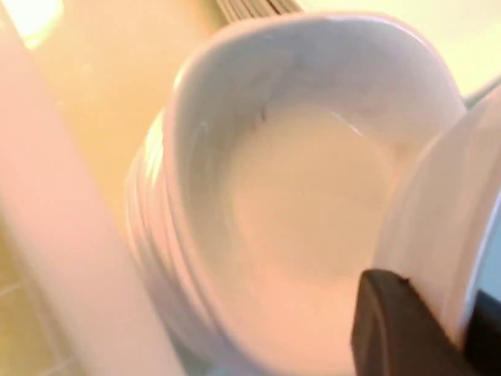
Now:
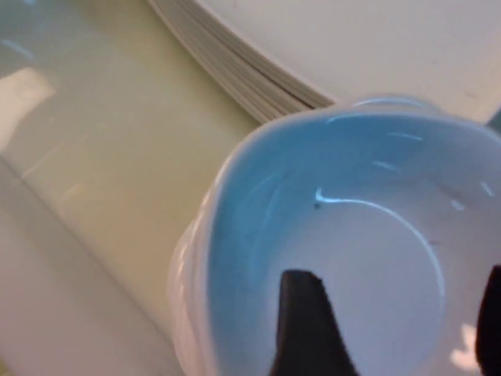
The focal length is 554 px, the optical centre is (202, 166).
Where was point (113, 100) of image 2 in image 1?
[116, 7]
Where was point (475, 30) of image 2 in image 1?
[459, 29]
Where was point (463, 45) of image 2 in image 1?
[446, 38]
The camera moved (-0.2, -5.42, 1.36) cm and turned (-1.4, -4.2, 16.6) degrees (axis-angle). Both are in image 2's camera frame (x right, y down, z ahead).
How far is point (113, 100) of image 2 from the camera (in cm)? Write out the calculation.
Same point in image 1: (116, 7)
Lens distortion: small
Corrected for the turn = (116, 7) rotated by (1.4, 4.2, -16.6) degrees = (113, 20)
Parallax in y = 20 - 100 = -80 px
Pixels from centre = 20 - 166 = -146 px
Depth = (focal length * move down - pixels from centre * move ahead) / parallax = (554 * (-5.42) - (-146) * 1.36) / (-80) = (-3002.68 - (-198.56)) / (-80) = -2804.12 / (-80) = 35.1 cm
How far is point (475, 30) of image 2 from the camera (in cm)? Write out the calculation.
Same point in image 1: (459, 29)
Lens distortion: small
Corrected for the turn = (459, 29) rotated by (1.4, 4.2, -16.6) degrees = (457, -67)
Parallax in y = -67 - 30 = -97 px
Pixels from centre = -67 - 166 = -233 px
Depth = (focal length * move down - pixels from centre * move ahead) / parallax = (554 * (-5.42) - (-233) * 1.36) / (-97) = (-3002.68 - (-316.88)) / (-97) = -2685.8 / (-97) = 27.7 cm
